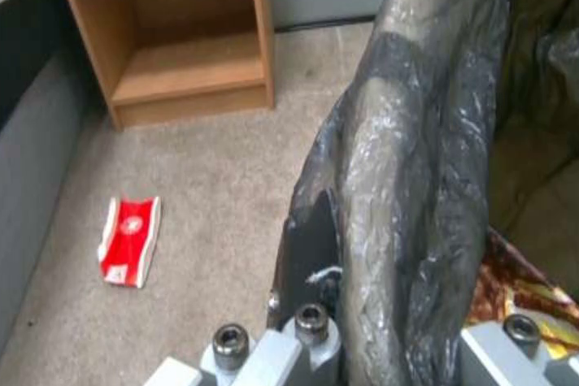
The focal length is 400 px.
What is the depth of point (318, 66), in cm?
104.2
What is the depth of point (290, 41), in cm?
112.9
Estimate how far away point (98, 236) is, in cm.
77.8
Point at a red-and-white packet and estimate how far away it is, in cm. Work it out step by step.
Pixel: (127, 247)
Endpoints: (103, 233), (154, 244)
Apparent size = sqrt((154 - 103)^2 + (244 - 233)^2) = 52 px
Physical size ≈ 10.3 cm
Depth = focal length * physical size / apparent size = 400 * 10.3 / 52 = 79.2 cm
